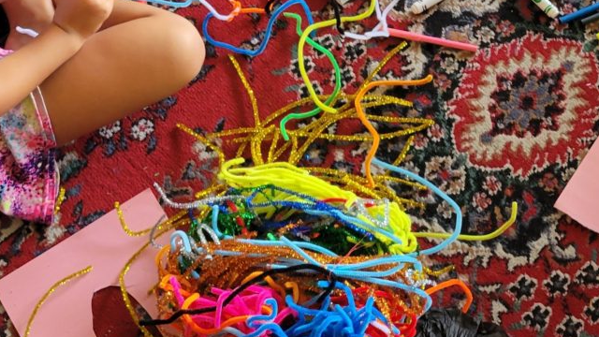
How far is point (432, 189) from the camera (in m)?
1.147
